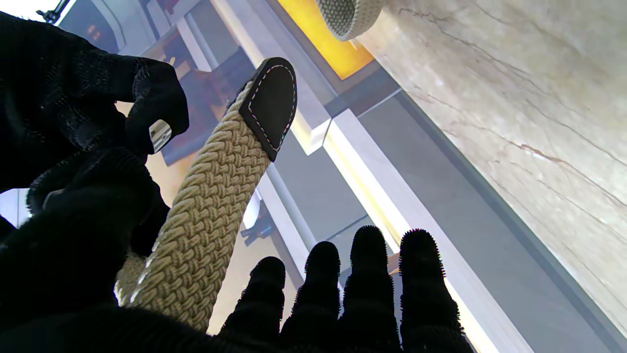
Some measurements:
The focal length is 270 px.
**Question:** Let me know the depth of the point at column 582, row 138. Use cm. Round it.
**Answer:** In camera coordinates, the point at column 582, row 138 has a depth of 16 centimetres.

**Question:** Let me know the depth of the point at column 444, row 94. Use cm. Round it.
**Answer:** In camera coordinates, the point at column 444, row 94 has a depth of 30 centimetres.

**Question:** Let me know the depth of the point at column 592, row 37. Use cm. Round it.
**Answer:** In camera coordinates, the point at column 592, row 37 has a depth of 11 centimetres.

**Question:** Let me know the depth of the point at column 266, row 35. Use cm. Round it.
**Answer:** In camera coordinates, the point at column 266, row 35 has a depth of 53 centimetres.

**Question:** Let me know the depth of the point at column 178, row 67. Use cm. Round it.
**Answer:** In camera coordinates, the point at column 178, row 67 has a depth of 59 centimetres.

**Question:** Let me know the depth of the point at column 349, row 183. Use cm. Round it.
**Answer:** In camera coordinates, the point at column 349, row 183 has a depth of 41 centimetres.

